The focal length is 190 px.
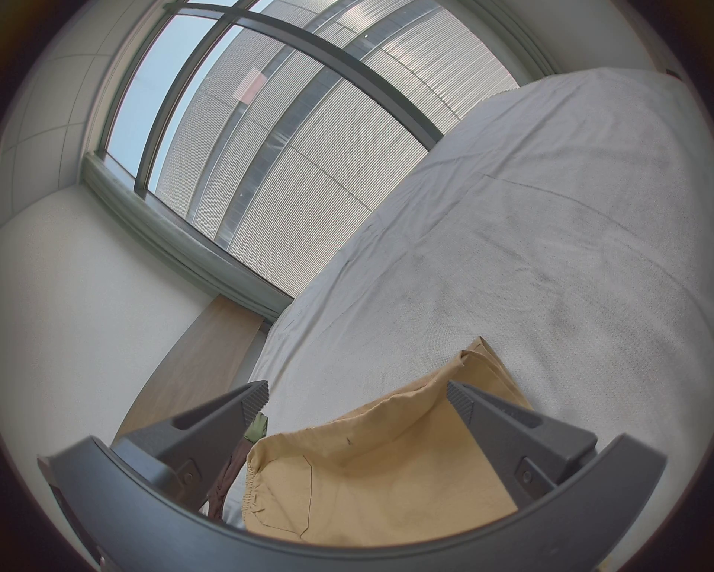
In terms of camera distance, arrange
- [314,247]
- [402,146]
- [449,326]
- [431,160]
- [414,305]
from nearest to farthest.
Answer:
[449,326] < [414,305] < [431,160] < [402,146] < [314,247]

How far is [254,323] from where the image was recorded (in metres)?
1.277

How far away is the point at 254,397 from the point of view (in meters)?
0.077

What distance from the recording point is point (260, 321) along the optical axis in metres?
1.321

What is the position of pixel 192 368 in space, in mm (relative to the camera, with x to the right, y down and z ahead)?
(-884, 448, 797)

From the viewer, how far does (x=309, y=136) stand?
2.971 feet

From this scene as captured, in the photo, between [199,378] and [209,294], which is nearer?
[199,378]

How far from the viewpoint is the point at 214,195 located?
3.404 ft

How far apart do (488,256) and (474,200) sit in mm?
155

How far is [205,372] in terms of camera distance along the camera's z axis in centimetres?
83.5

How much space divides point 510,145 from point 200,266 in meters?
1.617

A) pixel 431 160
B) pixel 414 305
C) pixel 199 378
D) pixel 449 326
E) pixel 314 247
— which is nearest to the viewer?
pixel 449 326

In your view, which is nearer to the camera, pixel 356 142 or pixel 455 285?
pixel 455 285

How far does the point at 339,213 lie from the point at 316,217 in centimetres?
14.4

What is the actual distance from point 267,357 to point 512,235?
1.058 m

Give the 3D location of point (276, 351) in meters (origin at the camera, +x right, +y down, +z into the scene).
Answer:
(-0.366, 0.299, 0.819)

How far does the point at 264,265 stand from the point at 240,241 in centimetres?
24.1

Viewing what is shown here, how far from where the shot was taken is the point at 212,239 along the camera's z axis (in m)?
1.183

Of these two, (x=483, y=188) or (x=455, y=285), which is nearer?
(x=455, y=285)

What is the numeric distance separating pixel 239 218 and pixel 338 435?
136.1cm

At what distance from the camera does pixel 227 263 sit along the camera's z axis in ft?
3.750

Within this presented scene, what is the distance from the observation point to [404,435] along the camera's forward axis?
0.147 m

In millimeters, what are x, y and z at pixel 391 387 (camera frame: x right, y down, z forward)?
(44, 126, 222)
